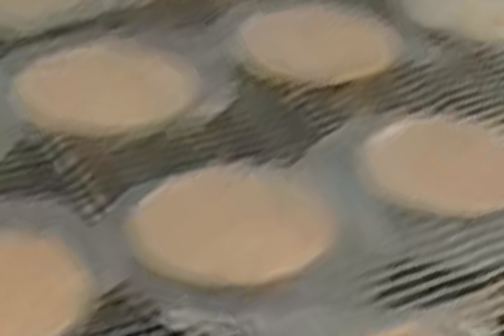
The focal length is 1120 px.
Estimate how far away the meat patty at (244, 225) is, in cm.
48.8
